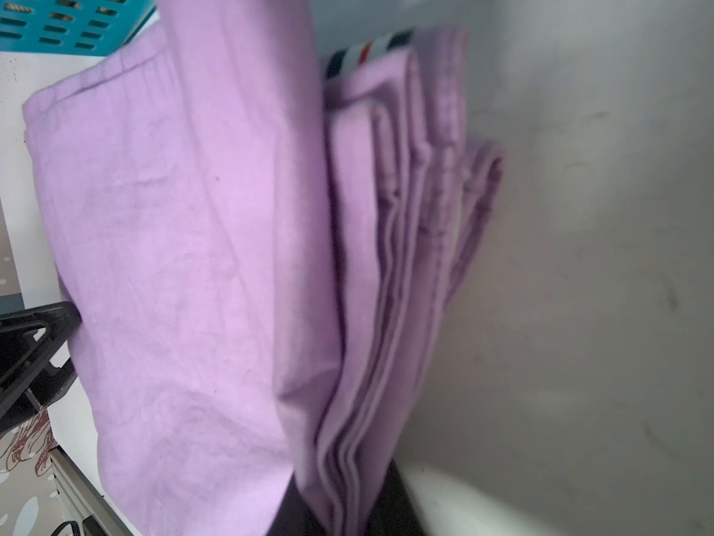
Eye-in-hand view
Query: How far is the spot at x=547, y=334 from where the picture was taken in metres?
Result: About 0.075 m.
Query: From this vantage point, how far off is the spot at x=182, y=419 in metres?
Result: About 0.130 m.
Query: Measure the straight-line distance from the spot at x=197, y=399 to the spot at x=217, y=160. I need it in metres.
Result: About 0.095 m.
Query: Which is closest to the camera between the spot at x=20, y=236 and the spot at x=197, y=399?
Result: The spot at x=197, y=399.
Query: camera to the spot at x=217, y=160 distance pls
I need it in metres.
Result: About 0.074 m.
